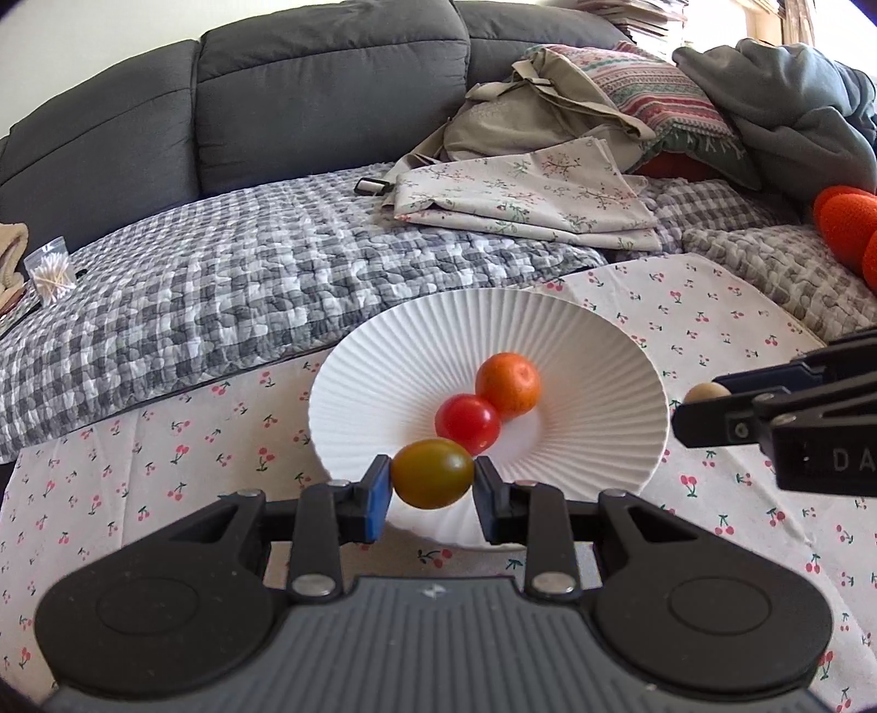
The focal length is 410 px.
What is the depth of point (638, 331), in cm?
33.2
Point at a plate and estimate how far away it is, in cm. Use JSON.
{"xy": [595, 431], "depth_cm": 23.0}
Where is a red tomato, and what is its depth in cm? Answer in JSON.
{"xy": [467, 419], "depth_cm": 22.9}
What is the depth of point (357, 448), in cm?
22.1
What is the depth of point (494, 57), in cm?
72.2
